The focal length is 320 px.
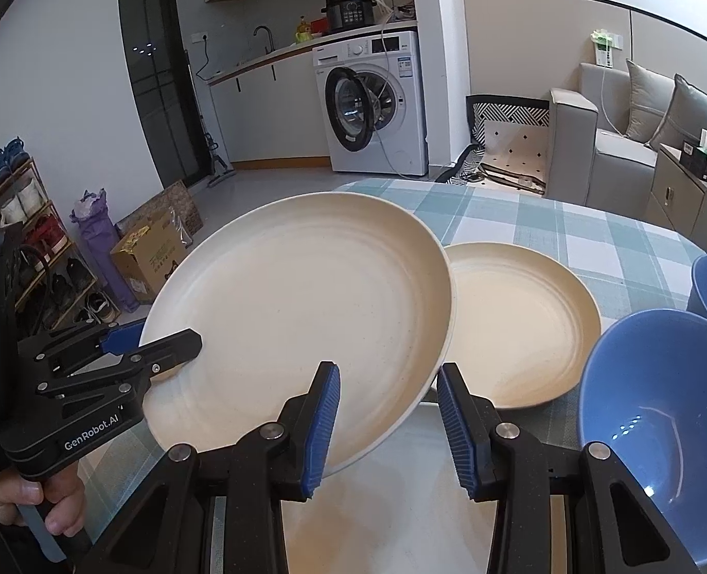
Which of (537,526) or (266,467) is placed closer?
(537,526)

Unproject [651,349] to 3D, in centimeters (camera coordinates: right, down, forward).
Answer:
(20.1, 4.2, 13.9)

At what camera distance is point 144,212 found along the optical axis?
1413mm

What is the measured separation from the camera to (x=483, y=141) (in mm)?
1813

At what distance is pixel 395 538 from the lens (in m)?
0.147

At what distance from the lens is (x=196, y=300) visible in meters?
0.210

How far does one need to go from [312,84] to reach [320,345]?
6.607 ft

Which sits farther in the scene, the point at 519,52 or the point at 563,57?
the point at 519,52

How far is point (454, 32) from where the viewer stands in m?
1.223

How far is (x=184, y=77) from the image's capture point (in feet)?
6.100

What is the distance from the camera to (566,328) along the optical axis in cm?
23.6

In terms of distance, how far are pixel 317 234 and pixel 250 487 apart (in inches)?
7.42

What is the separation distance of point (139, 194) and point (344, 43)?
4.498 feet

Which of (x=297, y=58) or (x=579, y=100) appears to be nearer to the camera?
(x=579, y=100)

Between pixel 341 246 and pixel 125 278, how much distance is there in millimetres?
1379

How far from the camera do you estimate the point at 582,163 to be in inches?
37.97

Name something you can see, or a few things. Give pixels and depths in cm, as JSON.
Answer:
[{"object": "washing machine", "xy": [372, 103], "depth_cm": 129.2}]

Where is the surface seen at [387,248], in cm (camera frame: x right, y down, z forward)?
(2.2, -2.5, 20.0)
